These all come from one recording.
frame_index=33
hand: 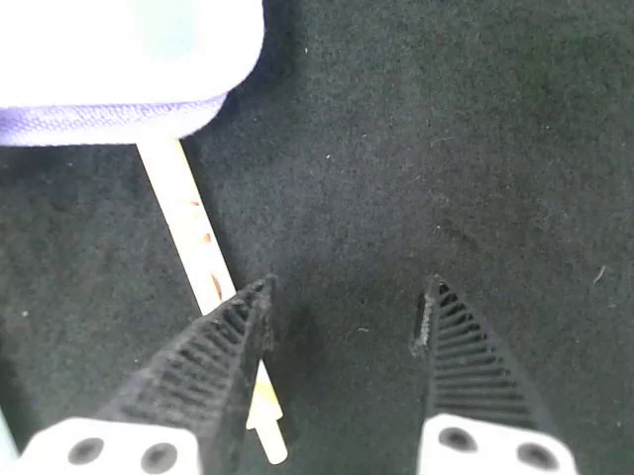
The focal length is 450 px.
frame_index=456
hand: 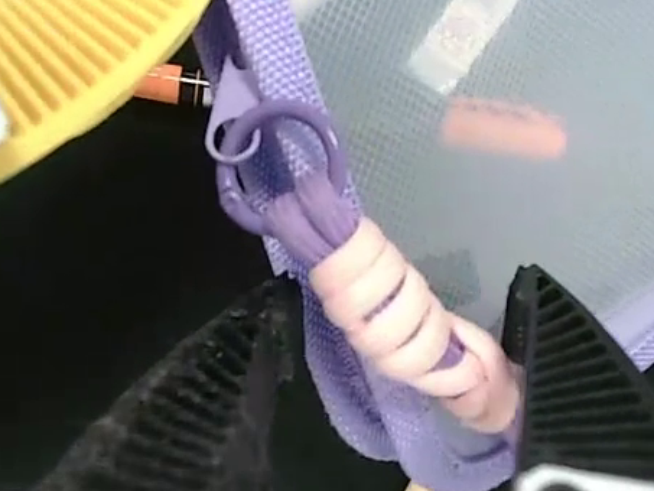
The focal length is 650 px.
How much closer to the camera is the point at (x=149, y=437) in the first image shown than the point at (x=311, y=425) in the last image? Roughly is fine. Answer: 0.14 metres
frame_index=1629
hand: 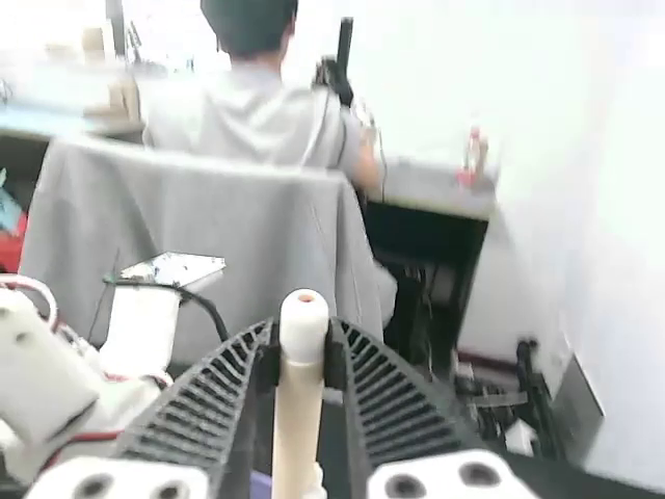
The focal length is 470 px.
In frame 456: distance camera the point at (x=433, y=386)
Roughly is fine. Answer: 0.13 metres
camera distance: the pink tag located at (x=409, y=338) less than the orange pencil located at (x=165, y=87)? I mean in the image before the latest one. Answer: yes
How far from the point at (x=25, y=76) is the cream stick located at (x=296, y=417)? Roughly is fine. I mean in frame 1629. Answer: 2.38 metres
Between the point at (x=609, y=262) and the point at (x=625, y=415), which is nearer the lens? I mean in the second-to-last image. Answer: the point at (x=625, y=415)
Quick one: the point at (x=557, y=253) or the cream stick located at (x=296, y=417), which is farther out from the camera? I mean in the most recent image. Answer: the point at (x=557, y=253)
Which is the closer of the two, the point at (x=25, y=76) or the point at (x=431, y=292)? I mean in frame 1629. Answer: the point at (x=431, y=292)
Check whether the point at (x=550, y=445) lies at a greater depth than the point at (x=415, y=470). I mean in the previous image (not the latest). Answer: no
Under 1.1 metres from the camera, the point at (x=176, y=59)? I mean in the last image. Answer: no
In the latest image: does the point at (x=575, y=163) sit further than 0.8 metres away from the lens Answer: yes
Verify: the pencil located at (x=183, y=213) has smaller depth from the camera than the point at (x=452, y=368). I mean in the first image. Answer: no
